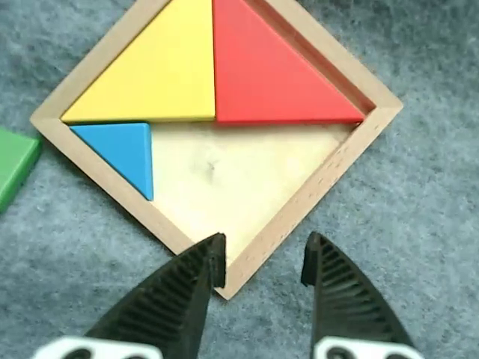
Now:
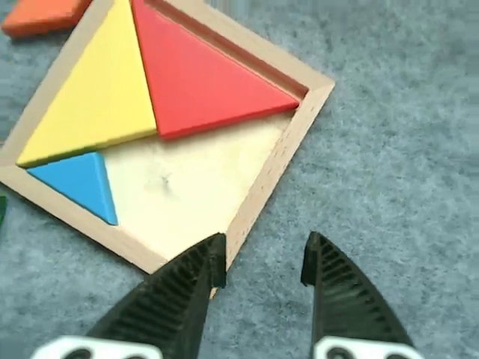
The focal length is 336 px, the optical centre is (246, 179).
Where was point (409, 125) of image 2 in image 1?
[456, 164]
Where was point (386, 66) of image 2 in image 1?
[447, 103]
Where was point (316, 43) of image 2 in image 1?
[384, 65]
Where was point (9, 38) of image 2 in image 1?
out of view
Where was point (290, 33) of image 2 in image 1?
[359, 49]
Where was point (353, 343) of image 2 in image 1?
on the gripper
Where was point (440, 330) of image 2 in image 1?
out of view
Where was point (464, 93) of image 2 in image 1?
out of view
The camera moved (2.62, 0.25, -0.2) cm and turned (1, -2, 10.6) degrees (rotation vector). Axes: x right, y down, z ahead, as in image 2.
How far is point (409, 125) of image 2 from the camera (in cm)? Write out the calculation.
Same point in image 1: (456, 164)
Lens distortion: small
Without the rotation = (456, 164) rotated by (-1, 2, -10.6) degrees = (466, 129)
Shift in x = 466 - 409 = 57 px
Pixels from centre = 466 - 246 = 220 px
Depth = (focal length * move right - pixels from centre * move ahead) / shift = (336 * 2.62 - 220 * (-0.2)) / 57 = (880.32 - (-44)) / 57 = 924.32 / 57 = 16.2 cm
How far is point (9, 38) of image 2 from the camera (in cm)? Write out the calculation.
Same point in image 1: out of view, so can't triangulate
Depth by eye ~ 16.5 cm
